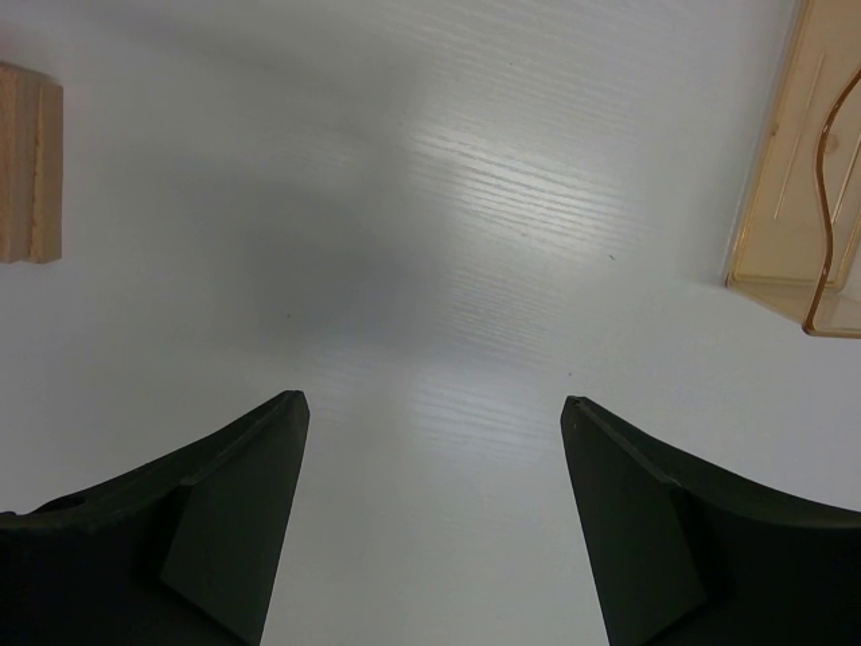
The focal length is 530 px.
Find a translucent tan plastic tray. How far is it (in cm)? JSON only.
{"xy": [797, 242], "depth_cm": 27.3}
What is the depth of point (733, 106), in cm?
24.7
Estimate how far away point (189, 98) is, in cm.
22.4
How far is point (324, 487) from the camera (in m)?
0.29
